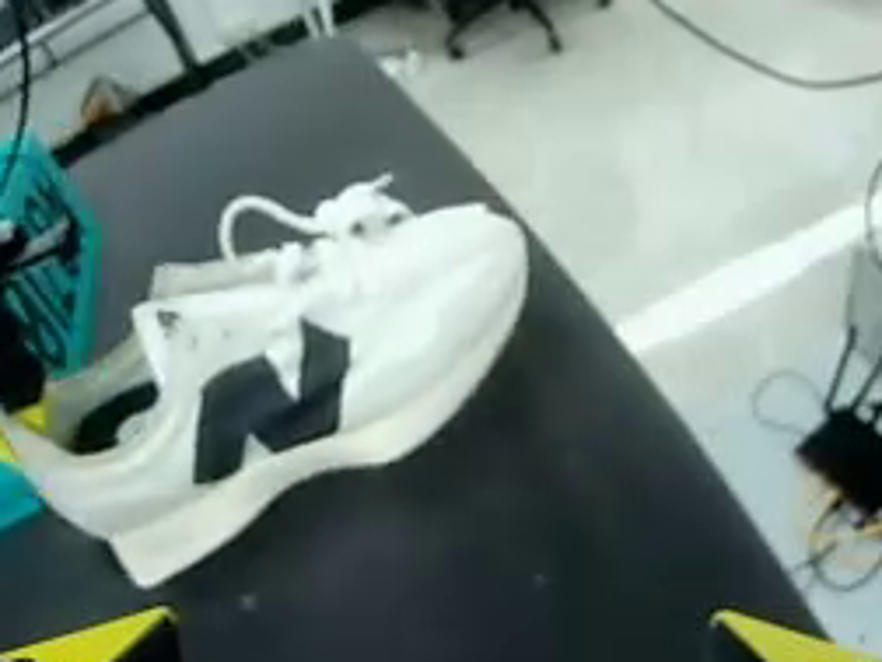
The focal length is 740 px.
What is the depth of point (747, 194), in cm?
167.4
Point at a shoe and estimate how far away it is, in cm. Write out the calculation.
Position in the image: (299, 359)
Opposite edges: (194, 267), (373, 464)
Apparent size = √((373 − 194)² + (464 − 267)²) = 266 px
Actual size ≈ 13.5 cm
Distance = focal length × actual size ÷ apparent size = 740 × 13.5 ÷ 266 = 37.6 cm
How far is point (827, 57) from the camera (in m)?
1.997
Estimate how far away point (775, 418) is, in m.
1.114
